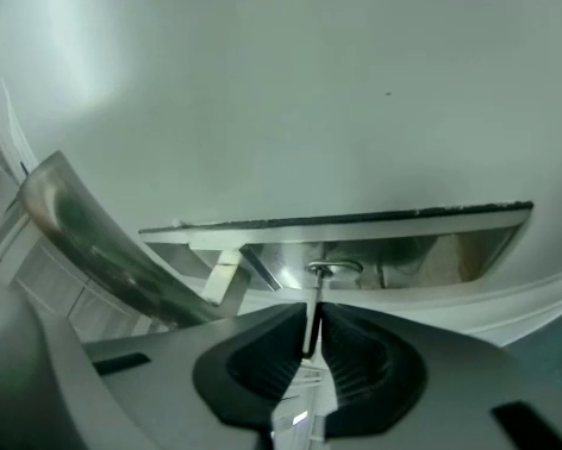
1. What's the distance between the spot at x=157, y=119 and the point at x=333, y=269? [mm]
136 millimetres.
2. Estimate the camera's range to the spot at x=157, y=119. [mm]
75 millimetres.
3. Give me the range from the camera to the spot at x=475, y=261. [mm]
74 millimetres.
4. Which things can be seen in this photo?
Black gripper fingers, a curved metallic bar, a shiny metal strip with a dark edge, and a large pale smooth surface are in view.
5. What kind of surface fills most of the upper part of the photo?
A smooth, pale, plain surface with a soft glare of light fills it.
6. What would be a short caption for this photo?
Black gripper fingers near a shiny metal strip
7. Work out which of the point at x=333, y=269 and the point at x=407, y=237 is closer to the camera.
The point at x=407, y=237.
